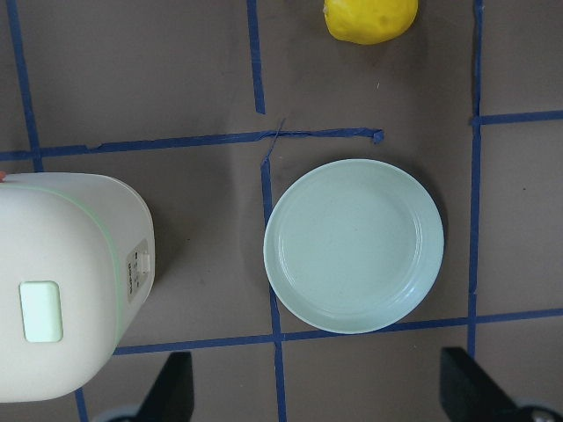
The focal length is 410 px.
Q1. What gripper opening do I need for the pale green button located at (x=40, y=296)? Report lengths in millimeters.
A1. 25 millimeters

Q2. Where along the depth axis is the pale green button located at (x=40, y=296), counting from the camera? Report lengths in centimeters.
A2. 27.8 centimeters

